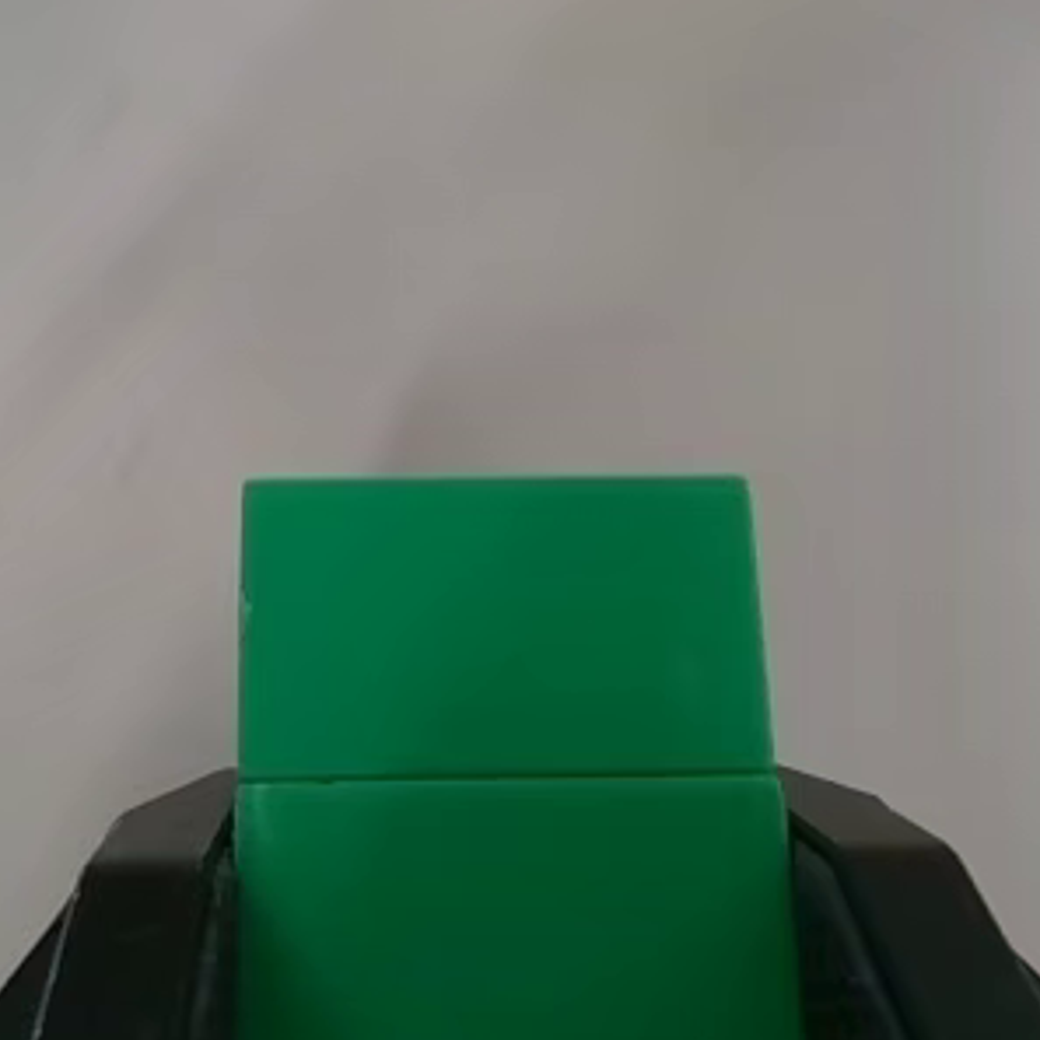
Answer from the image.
Q: Is the breadth of the green block at pixel (435,628) smaller than 8 millimeters? True or false?
A: false
